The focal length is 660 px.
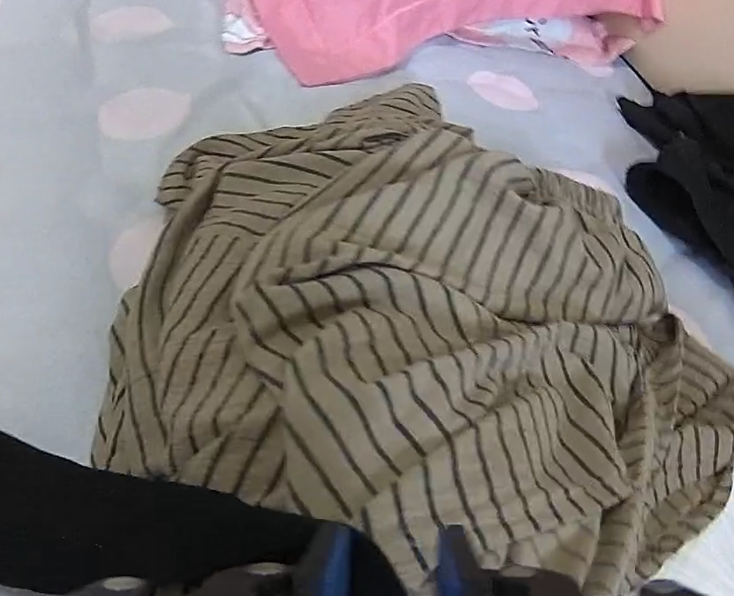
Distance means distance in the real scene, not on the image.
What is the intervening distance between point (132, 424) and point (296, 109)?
1.054 ft

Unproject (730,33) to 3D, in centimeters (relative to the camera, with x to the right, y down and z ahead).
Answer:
(37.5, -29.4, 58.8)

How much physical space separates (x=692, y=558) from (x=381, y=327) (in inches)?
7.91

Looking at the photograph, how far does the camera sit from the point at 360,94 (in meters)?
0.55

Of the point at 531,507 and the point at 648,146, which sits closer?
the point at 531,507

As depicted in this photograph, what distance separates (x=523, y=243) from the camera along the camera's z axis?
322 millimetres

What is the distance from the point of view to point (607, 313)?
340mm

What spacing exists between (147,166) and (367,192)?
0.646ft

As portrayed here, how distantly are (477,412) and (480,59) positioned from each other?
495 millimetres

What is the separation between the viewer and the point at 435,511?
202mm

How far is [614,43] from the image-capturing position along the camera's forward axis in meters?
0.71

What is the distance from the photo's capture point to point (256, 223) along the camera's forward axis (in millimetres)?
331

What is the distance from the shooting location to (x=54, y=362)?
319 millimetres

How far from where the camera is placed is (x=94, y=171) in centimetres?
41.5

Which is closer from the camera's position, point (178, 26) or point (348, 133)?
point (348, 133)

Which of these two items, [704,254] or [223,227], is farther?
[704,254]

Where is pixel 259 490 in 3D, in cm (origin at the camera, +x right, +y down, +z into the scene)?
(-3.7, 6.4, 21.4)
